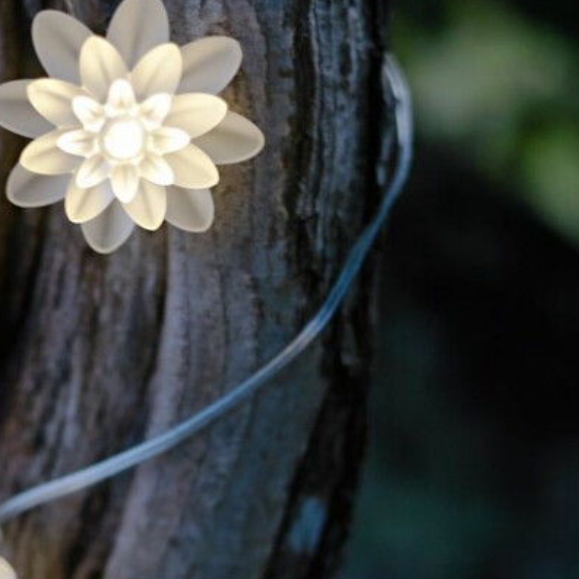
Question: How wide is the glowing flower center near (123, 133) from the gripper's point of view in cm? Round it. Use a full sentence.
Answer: The real-world width of the glowing flower center near (123, 133) is close to 2 centimetres.

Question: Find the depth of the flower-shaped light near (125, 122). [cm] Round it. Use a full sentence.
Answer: The camera is separated from the flower-shaped light near (125, 122) by 34 centimetres.

